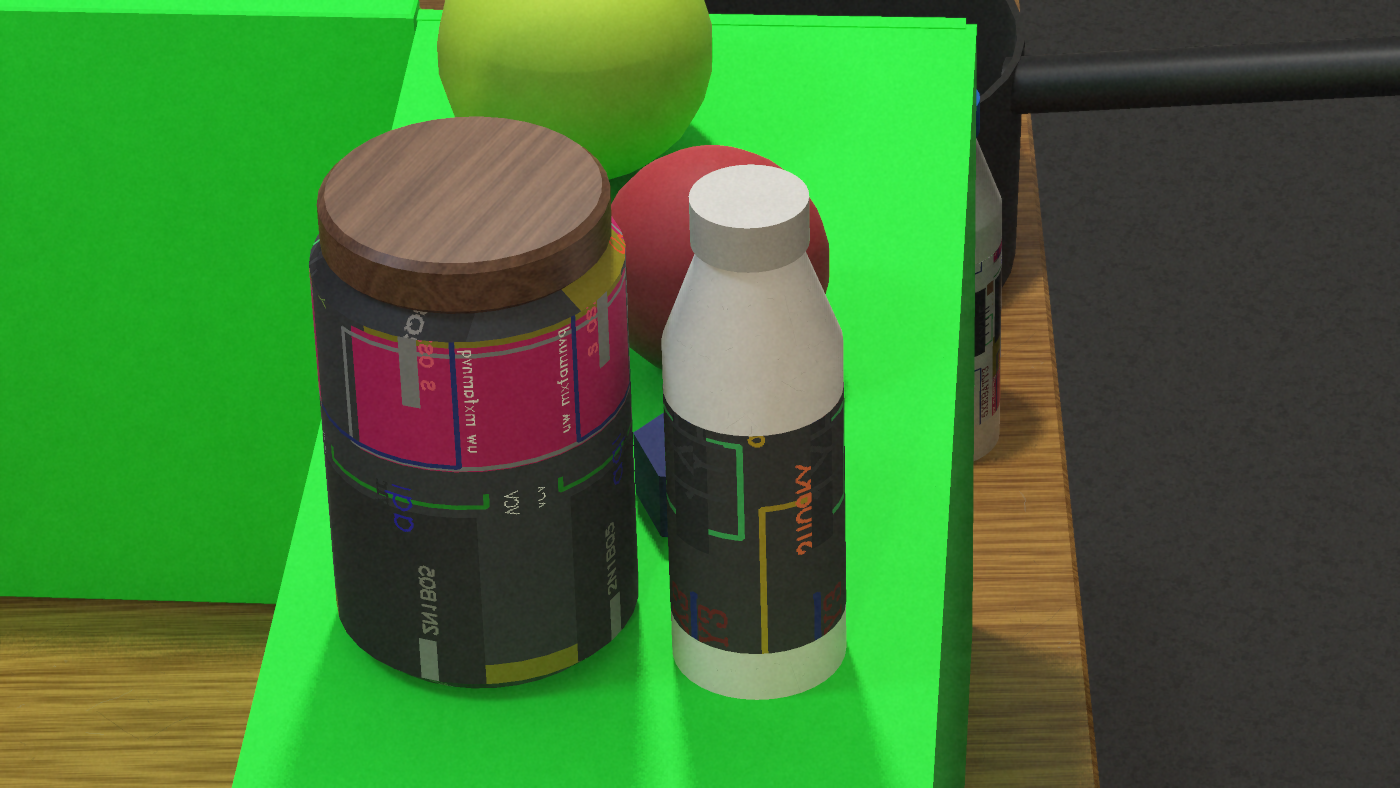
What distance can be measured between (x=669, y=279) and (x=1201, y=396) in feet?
5.476

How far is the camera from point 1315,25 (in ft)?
11.104

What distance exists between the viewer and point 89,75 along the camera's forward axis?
1620 millimetres

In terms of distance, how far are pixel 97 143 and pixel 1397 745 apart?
1.272 m

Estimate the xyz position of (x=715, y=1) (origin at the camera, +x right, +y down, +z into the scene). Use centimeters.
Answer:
(0.6, -15.4, 194.8)

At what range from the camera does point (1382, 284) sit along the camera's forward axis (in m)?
3.115

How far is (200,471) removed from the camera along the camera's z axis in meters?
1.706

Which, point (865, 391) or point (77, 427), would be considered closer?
point (865, 391)

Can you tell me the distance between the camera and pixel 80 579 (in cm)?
173.6

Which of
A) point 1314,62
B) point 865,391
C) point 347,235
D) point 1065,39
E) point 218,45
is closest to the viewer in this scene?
point 347,235

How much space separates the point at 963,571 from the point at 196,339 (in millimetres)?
287

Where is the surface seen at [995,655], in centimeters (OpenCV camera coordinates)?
(10.1, 9.0, 170.5)

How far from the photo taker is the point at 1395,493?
292.8 cm

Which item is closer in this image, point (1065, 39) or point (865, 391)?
point (865, 391)

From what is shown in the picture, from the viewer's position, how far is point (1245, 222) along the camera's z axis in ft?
10.431

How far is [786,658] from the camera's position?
128.9 cm

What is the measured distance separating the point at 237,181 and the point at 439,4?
462 millimetres
